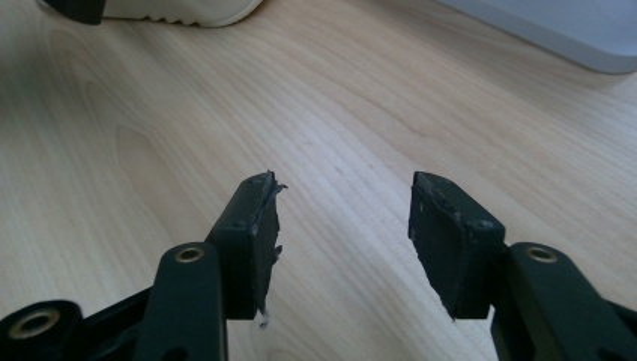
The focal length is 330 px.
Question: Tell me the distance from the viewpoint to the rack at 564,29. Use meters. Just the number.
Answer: 0.182

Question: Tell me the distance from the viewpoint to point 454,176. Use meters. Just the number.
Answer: 0.166

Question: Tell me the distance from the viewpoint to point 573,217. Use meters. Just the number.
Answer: 0.149

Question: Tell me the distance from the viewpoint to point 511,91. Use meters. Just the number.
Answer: 0.184

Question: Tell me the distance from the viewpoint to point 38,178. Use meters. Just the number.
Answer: 0.207

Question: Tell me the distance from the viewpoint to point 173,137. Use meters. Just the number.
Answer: 0.205

